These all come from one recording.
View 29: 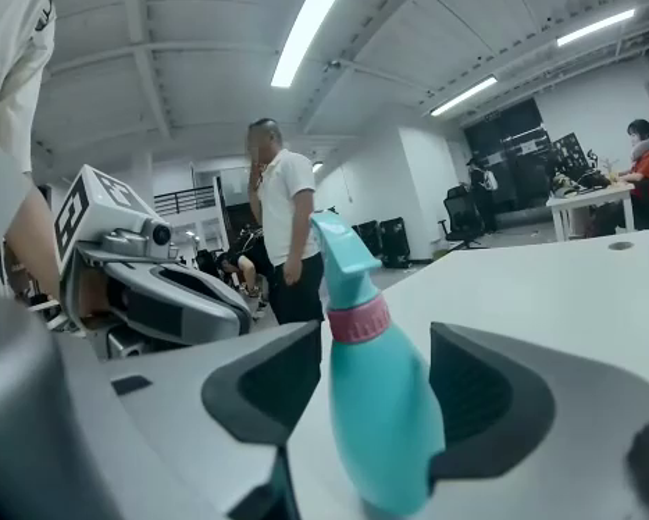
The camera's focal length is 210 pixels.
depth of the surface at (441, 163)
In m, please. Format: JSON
{"estimate_m": 3.21}
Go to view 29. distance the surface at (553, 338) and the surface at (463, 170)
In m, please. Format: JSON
{"estimate_m": 4.70}
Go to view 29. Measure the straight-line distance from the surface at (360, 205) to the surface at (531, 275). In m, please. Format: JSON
{"estimate_m": 4.17}
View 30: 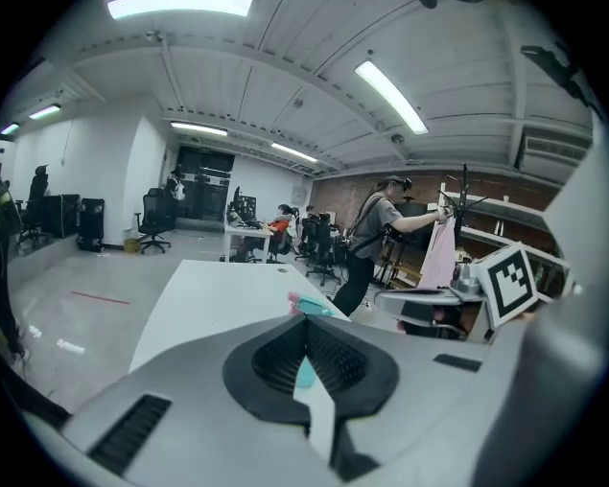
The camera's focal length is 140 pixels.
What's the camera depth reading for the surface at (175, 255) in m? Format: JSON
{"estimate_m": 2.09}
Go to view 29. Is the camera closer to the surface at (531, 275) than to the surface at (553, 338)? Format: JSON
{"estimate": false}
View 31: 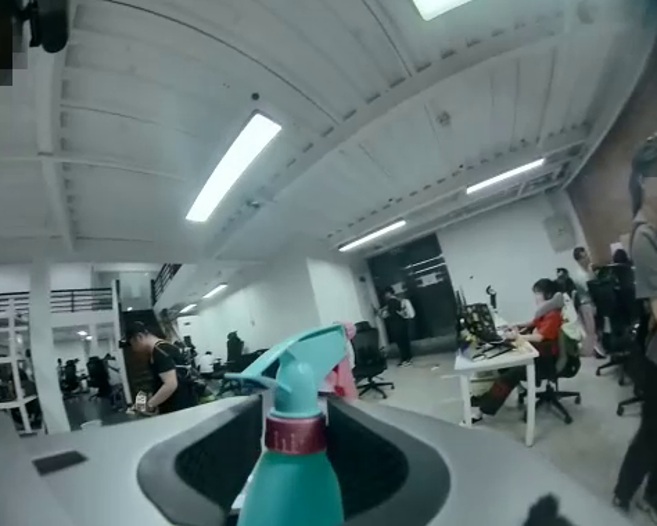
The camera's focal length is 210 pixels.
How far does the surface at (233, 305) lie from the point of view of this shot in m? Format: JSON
{"estimate_m": 4.64}
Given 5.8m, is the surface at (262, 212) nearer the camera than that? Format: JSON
{"estimate": true}
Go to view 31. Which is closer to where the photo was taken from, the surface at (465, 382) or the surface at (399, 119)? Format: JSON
{"estimate": "surface at (465, 382)"}
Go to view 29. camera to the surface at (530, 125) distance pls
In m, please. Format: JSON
{"estimate_m": 2.38}
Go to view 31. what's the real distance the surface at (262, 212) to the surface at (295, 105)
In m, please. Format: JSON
{"estimate_m": 1.27}
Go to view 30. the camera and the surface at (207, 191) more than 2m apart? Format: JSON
{"estimate": true}
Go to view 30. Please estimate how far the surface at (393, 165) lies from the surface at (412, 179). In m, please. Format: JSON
{"estimate_m": 0.58}
